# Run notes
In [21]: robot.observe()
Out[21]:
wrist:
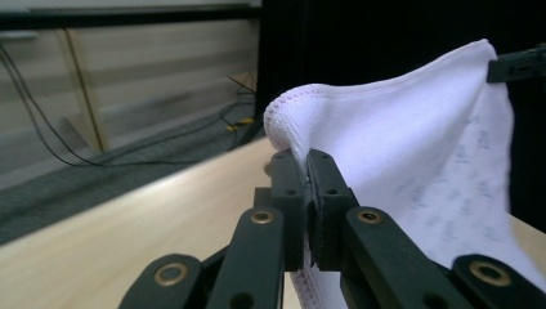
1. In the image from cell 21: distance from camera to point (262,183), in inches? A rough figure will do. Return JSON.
{"value_in": 18}
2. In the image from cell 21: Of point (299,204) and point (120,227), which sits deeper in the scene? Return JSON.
{"value": "point (120,227)"}
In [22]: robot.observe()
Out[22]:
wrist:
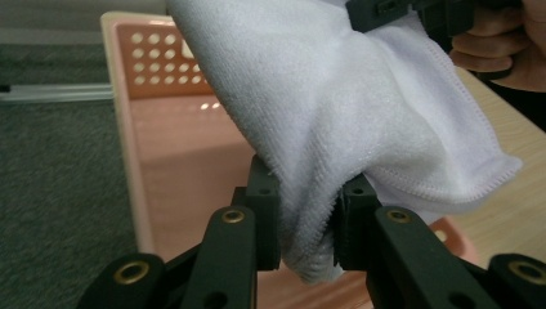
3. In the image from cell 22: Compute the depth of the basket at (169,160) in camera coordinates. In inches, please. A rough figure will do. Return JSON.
{"value_in": 11}
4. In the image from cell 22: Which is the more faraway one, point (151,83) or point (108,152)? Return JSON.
{"value": "point (108,152)"}
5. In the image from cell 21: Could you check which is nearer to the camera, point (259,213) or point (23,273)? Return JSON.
{"value": "point (259,213)"}
